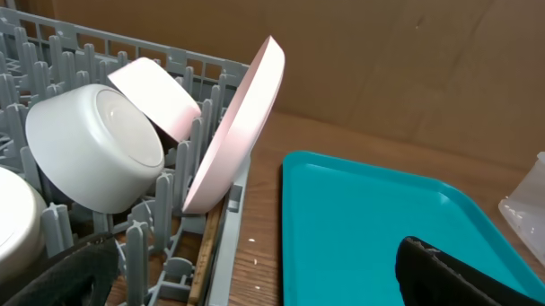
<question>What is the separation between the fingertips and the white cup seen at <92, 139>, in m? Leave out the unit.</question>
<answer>0.169</answer>
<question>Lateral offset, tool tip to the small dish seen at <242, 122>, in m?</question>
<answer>left: 0.011</answer>
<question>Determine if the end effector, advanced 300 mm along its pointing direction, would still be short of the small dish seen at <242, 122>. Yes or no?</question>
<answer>no</answer>
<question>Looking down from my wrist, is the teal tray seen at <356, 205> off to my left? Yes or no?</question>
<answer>no</answer>
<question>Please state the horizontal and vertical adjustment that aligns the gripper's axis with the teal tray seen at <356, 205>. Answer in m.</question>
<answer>right: 0.133, then down: 0.175</answer>
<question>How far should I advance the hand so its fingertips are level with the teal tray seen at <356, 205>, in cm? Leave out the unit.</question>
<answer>24.8</answer>
